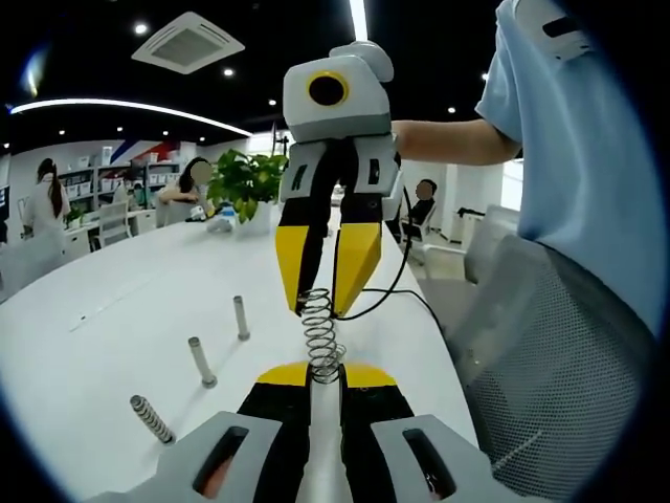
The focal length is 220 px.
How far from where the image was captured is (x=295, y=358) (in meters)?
0.23

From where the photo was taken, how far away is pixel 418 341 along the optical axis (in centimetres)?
26.4

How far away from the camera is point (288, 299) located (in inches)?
4.27

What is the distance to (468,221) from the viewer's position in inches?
130.80

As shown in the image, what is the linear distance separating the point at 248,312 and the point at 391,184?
280mm

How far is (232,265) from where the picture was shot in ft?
1.64

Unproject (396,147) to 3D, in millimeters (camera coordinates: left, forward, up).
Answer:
(-48, 139, 81)

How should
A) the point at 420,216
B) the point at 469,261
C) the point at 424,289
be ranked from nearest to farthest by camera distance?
the point at 424,289 < the point at 469,261 < the point at 420,216

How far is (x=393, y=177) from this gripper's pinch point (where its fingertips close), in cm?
11.4

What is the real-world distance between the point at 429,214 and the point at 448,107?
104.90 inches

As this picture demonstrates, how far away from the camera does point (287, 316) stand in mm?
312

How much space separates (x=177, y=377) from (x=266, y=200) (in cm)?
67.9

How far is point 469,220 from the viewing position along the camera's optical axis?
3.27 meters

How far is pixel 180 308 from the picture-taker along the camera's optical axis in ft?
0.98

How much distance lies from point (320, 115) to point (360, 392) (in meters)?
0.16

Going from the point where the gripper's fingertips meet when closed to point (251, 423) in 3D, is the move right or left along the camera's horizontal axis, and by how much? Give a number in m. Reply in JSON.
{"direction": "left", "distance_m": 0.029}

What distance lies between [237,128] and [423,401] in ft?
20.66

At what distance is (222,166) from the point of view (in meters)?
0.67

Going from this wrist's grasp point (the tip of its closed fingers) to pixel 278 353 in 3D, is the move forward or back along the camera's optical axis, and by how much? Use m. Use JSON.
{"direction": "forward", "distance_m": 0.122}

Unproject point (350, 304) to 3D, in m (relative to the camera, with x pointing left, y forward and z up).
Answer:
(-0.010, 0.104, -0.021)

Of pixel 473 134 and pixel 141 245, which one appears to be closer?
pixel 473 134

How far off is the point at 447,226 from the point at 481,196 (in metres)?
1.07

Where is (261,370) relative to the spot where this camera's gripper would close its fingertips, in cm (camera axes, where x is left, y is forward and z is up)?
(7.7, 9.2, -5.9)

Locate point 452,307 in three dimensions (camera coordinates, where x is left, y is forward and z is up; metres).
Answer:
(-0.538, 0.840, -0.206)

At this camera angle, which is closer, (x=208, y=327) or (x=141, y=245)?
(x=208, y=327)

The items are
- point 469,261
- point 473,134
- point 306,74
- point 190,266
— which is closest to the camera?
point 306,74

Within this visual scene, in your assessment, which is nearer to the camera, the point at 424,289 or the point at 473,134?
the point at 473,134
